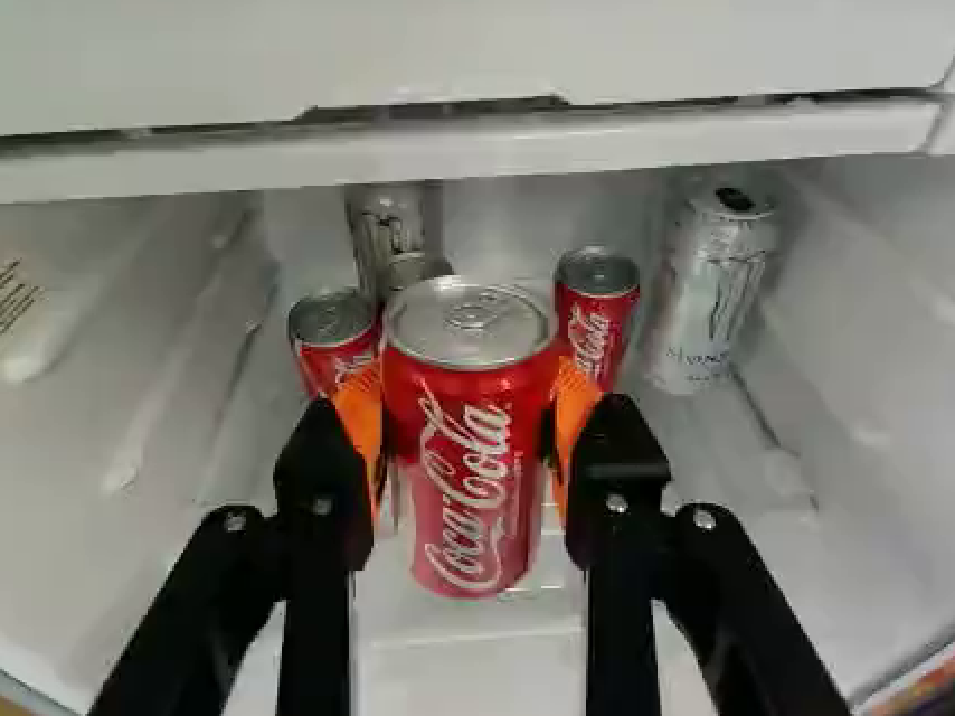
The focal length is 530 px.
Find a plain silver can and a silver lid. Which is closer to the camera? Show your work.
Plain silver can: at (723, 233), depth ≈ 31.5 cm
Silver lid: at (593, 271), depth ≈ 38.6 cm
Compare the depths: 31.5 < 38.6
Answer: plain silver can
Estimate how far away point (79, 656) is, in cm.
24.4
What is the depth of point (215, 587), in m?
0.107
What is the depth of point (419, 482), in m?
0.183
